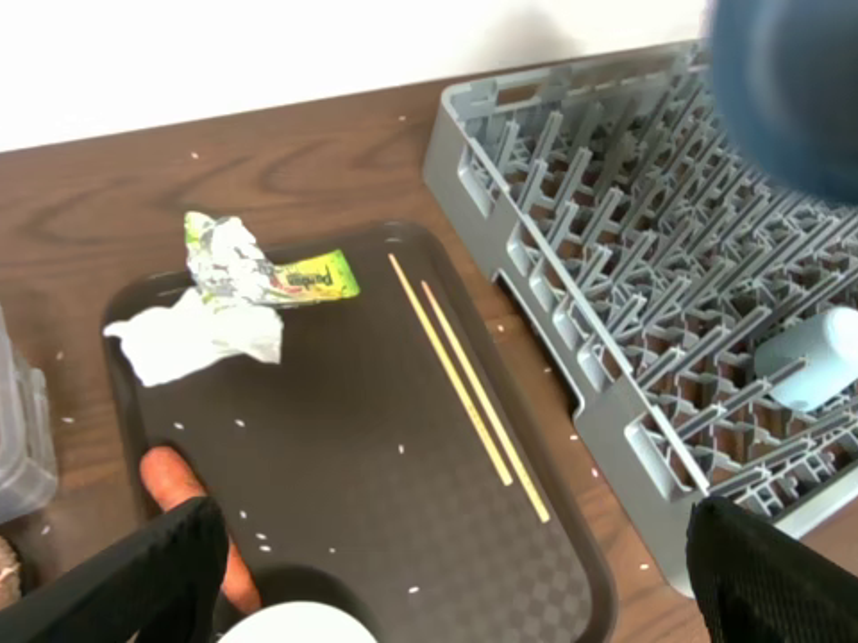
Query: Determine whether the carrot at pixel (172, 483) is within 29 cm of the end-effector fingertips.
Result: No.
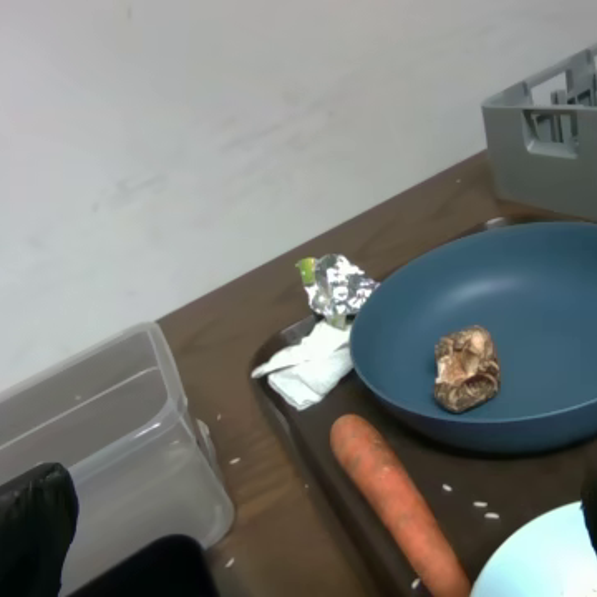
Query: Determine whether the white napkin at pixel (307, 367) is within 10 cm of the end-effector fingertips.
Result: No.
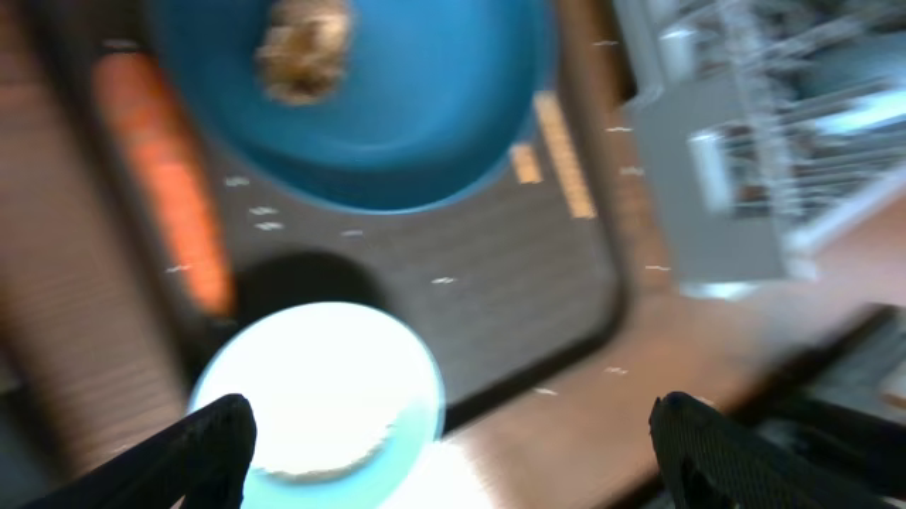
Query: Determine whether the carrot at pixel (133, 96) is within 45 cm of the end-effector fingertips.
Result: Yes.
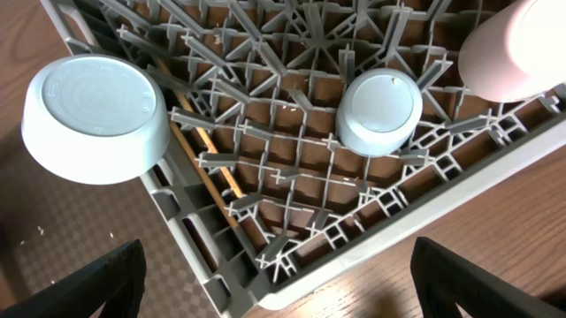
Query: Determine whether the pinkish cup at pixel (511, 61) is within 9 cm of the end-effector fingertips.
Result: No.
